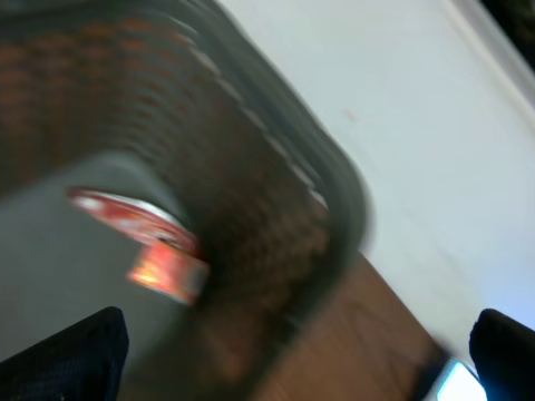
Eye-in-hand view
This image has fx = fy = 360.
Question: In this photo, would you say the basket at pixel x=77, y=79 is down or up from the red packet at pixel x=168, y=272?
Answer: up

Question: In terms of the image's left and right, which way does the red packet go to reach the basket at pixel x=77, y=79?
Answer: left

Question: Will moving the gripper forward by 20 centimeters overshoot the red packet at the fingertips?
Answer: no

